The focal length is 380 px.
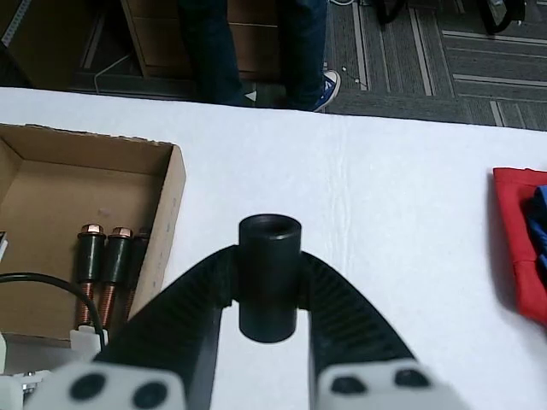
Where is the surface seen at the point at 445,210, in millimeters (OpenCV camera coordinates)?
(151, 5, 353)

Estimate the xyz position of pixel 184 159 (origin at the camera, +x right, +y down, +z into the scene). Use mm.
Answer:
(-89, -43, 356)

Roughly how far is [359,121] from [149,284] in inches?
9.96

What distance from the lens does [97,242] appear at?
299 mm

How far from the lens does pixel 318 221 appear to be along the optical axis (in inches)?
13.33

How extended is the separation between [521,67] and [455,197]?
3.965ft

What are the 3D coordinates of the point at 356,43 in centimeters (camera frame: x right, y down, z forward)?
(25.0, -53.1, 126.4)

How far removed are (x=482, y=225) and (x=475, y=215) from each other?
1.0cm

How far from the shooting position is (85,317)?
283 mm

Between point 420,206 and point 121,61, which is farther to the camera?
point 121,61

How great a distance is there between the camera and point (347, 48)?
4.100ft

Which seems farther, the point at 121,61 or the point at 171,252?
the point at 121,61

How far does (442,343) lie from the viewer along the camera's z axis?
0.983ft

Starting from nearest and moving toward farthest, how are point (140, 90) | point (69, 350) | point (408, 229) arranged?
point (69, 350) < point (408, 229) < point (140, 90)

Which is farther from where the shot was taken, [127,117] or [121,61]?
[121,61]

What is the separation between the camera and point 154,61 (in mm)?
1125

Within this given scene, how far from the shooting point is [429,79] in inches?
47.95

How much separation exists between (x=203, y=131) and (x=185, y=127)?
0.019 m

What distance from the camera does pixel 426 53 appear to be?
127.0cm

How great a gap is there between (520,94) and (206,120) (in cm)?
121.8

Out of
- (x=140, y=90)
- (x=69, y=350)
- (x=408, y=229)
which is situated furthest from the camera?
(x=140, y=90)

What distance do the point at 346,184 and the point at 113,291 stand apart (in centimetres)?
21.6

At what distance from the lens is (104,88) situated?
3.708 feet
